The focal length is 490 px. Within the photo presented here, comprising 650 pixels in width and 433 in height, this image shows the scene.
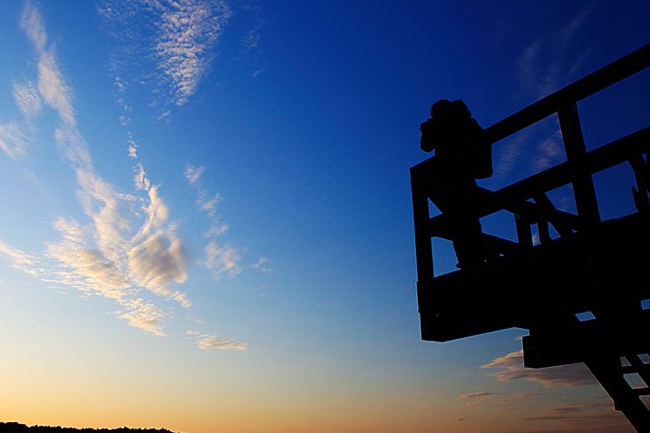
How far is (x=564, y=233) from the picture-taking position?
204 inches

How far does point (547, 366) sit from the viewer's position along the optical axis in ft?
15.4

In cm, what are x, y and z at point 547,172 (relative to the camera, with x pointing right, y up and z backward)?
(174, 35, -404)

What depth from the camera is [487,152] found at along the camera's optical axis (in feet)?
16.5

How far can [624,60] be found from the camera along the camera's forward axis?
3.61 m

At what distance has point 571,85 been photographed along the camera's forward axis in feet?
12.8

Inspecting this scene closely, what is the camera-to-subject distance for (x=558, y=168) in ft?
12.9

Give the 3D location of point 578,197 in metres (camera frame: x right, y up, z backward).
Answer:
(1.82, 0.14, -3.71)

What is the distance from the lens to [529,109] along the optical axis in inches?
164

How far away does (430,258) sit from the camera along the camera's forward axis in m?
4.66

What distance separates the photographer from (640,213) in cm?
347
